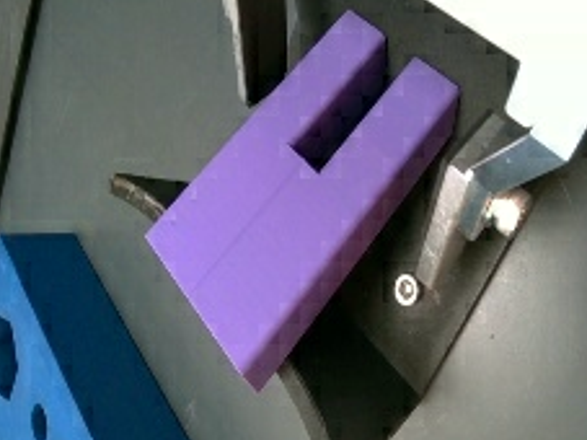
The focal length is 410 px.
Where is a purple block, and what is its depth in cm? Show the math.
Position in the image: (267, 234)
Opposite edges: (201, 315), (384, 71)
Size in the image = √((384 − 201)² + (315 − 71)²) = 305 px
Real size ≈ 9.9 cm
Depth = focal length × real size / size in the image = 410 × 9.9 / 305 = 13.3 cm
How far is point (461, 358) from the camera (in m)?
0.160
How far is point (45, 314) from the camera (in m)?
0.245
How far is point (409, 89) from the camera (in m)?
0.140
